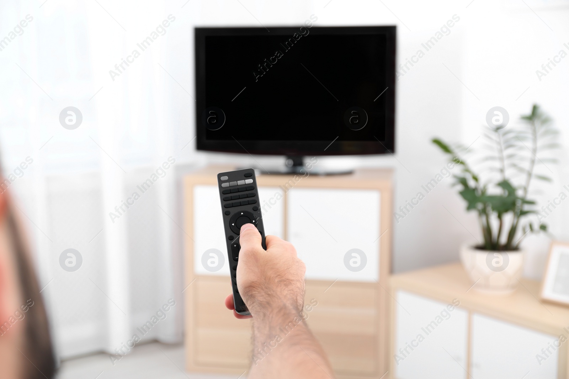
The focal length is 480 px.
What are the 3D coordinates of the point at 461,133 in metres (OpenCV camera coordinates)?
(0.73, -0.23, 1.99)

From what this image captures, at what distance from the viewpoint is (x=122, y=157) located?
6.69 ft

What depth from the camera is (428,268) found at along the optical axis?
1901 millimetres

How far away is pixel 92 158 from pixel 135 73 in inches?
15.8

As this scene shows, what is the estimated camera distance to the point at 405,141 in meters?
2.11

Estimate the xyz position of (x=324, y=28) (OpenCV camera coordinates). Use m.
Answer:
(0.15, -0.62, 1.85)

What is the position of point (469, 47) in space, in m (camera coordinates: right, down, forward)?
(0.74, -0.57, 1.93)

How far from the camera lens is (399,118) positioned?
210cm

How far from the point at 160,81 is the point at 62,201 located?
2.14ft

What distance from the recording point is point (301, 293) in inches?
32.4

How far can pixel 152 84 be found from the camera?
2.09 metres

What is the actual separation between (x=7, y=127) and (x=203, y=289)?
961 mm

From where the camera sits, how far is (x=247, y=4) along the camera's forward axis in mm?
2180

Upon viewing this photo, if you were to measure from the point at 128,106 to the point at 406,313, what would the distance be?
1396 millimetres

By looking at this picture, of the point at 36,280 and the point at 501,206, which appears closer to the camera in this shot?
the point at 501,206

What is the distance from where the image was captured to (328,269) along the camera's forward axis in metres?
1.82

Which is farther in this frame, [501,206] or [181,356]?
[181,356]

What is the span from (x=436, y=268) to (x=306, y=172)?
64 cm

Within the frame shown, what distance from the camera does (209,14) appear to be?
220 cm

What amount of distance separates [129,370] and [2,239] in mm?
719
